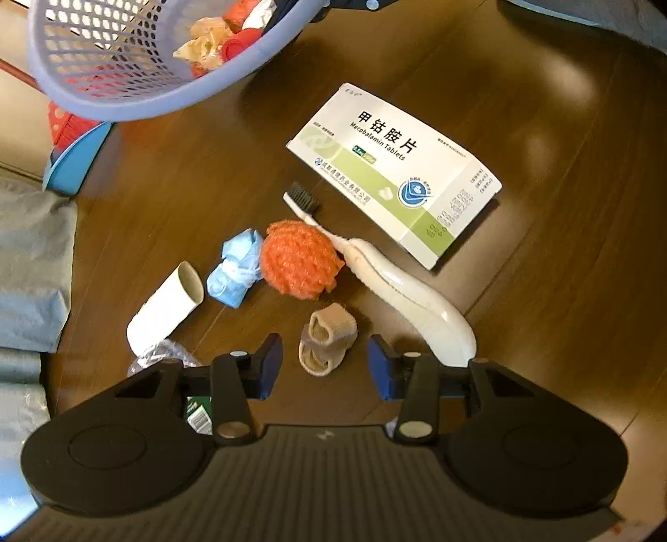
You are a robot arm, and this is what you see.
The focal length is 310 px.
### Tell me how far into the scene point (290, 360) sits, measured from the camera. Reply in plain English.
In this image, the depth of point (290, 360) is roughly 23 cm.

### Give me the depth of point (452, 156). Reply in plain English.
The camera is separated from point (452, 156) by 18 cm.

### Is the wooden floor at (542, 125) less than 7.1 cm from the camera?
nope

